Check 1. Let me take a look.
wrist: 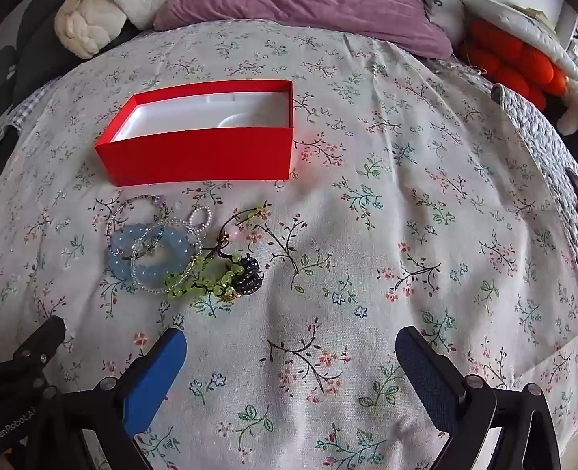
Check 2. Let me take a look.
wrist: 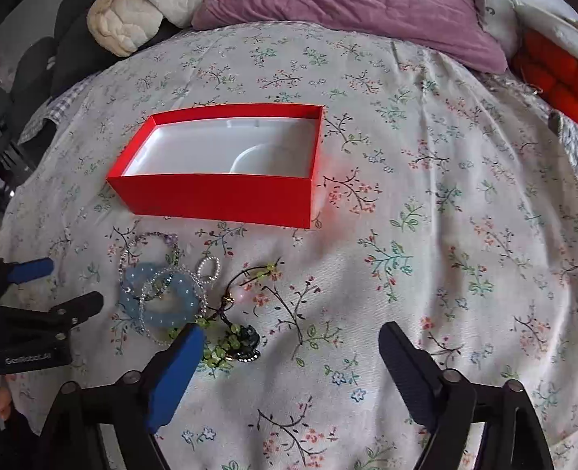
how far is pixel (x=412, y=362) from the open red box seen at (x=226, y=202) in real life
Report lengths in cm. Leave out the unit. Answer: 15.9
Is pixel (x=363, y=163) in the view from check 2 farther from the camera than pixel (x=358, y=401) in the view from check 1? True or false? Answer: True.
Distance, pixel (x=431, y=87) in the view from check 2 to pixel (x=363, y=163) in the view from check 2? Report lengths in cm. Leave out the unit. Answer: 20.3
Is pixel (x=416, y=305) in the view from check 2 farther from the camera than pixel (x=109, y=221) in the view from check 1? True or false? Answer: False.
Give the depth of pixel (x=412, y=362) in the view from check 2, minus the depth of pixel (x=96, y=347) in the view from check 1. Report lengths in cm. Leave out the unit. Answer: -5.5
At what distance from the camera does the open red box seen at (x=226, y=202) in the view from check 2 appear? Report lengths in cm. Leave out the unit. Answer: 18.3
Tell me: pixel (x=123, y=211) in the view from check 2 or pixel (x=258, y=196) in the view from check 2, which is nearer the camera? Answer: pixel (x=258, y=196) in the view from check 2
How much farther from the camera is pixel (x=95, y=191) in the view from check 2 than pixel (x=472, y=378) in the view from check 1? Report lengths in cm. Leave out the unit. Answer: 18.4
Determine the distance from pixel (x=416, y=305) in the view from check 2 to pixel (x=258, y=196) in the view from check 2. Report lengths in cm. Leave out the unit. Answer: 13.7
